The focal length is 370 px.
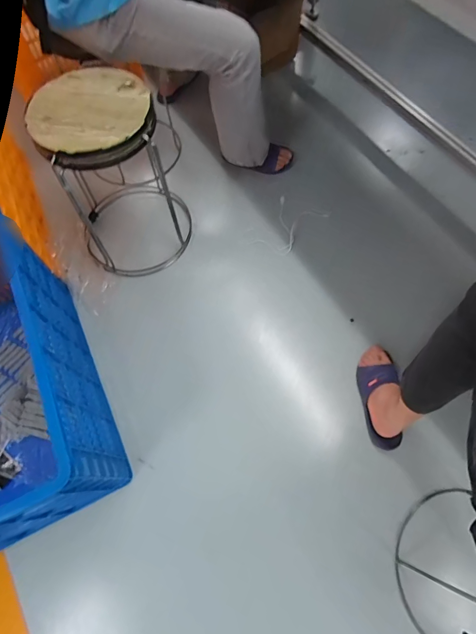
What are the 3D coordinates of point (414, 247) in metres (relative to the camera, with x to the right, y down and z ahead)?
(0.592, -0.233, 1.250)

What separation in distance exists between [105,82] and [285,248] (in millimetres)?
679

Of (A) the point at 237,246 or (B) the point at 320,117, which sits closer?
(A) the point at 237,246

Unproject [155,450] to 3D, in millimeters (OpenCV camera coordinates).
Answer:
(-230, 371, 1034)

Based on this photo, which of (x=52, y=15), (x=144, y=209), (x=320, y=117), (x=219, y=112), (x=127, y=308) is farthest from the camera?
(x=320, y=117)

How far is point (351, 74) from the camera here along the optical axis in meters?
1.505

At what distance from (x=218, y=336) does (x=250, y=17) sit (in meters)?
1.400

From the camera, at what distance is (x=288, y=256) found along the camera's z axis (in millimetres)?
1237

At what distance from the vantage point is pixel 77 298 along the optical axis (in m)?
1.194

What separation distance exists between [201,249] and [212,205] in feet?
0.795

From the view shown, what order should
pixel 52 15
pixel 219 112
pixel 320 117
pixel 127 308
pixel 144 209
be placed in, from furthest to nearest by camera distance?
pixel 320 117 > pixel 144 209 > pixel 127 308 > pixel 219 112 > pixel 52 15

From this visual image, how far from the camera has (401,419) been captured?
3.133ft

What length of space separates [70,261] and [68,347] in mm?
390

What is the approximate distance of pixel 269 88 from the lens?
1.487 m

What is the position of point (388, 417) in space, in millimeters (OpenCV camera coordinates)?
(391, 260, 964)

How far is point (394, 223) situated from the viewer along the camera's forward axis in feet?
4.222

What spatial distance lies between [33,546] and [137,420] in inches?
14.62

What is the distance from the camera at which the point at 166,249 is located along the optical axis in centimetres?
132.2

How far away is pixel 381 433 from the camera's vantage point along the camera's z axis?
0.971 meters

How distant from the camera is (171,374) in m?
1.175

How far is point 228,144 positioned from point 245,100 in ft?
0.618

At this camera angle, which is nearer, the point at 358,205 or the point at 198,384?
the point at 198,384

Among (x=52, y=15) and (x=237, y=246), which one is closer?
(x=52, y=15)
